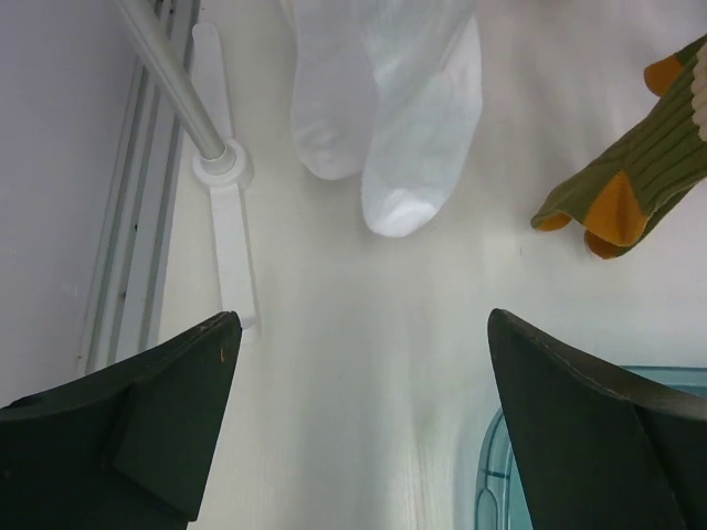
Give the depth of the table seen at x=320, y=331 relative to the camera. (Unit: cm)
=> 40.2
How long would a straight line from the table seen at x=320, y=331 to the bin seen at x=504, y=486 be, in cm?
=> 21.2
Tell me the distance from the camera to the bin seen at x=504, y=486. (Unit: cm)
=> 34.6
